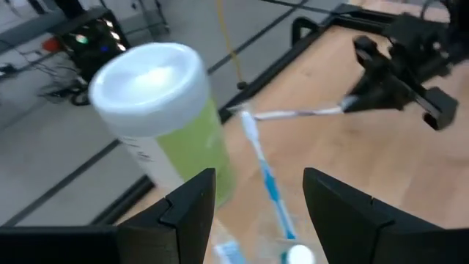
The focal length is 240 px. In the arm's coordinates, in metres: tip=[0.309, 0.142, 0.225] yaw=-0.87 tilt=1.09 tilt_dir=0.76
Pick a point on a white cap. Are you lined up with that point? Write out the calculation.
White cap: at (150, 88)
Spot straight below the gripper: below the image
Error right in the image: about -0.085 m
Error up in the image: about 0.102 m
Image right, in the arm's axes = (cos(yaw), sin(yaw)) = (cos(-0.87), sin(-0.87)) = (0.645, -0.764)
Image up, in the arm's axes = (-sin(yaw), cos(yaw)) = (0.764, 0.645)
Move = error right * image right + error up * image up = -0.085 * (0.645, -0.764) + 0.102 * (0.764, 0.645) = (0.023, 0.131) m
New position = tip + move = (0.309, 0.142) + (0.023, 0.131) = (0.332, 0.273) m
Distance to move = sqrt(0.023^2 + 0.131^2) = 0.133 m
Lined up (within 0.02 m)? 0.133 >= 0.02, so no
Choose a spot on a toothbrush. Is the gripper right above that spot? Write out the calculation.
Toothbrush: at (248, 121)
Spot straight below the gripper: below the image
Error right in the image: about -0.008 m
Error up in the image: about 0.119 m
Image right, in the arm's axes = (cos(yaw), sin(yaw)) = (cos(-0.87), sin(-0.87)) = (0.645, -0.764)
Image up, in the arm's axes = (-sin(yaw), cos(yaw)) = (0.764, 0.645)
Move = error right * image right + error up * image up = -0.008 * (0.645, -0.764) + 0.119 * (0.764, 0.645) = (0.086, 0.083) m
New position = tip + move = (0.309, 0.142) + (0.086, 0.083) = (0.395, 0.225) m
Distance to move = sqrt(0.086^2 + 0.083^2) = 0.120 m
Lined up (within 0.02 m)? 0.120 >= 0.02, so no
